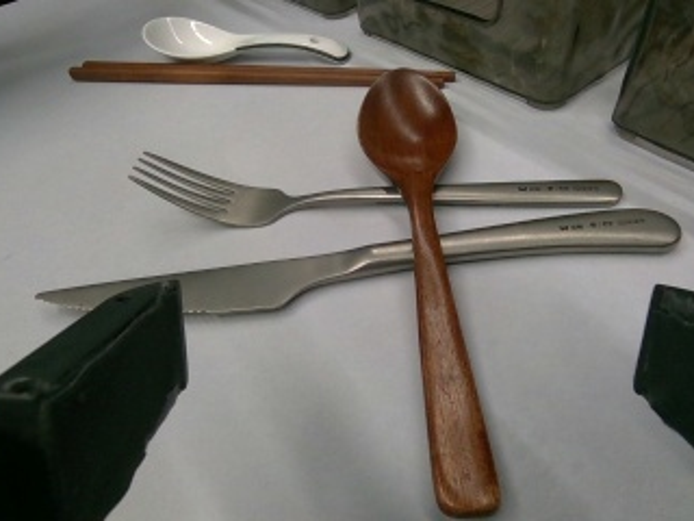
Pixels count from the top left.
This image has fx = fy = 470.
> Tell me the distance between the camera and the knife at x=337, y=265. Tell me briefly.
Approximately 168 mm.
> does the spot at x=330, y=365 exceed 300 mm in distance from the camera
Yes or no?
no
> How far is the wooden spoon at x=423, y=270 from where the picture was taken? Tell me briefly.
Roughly 155 mm from the viewpoint.
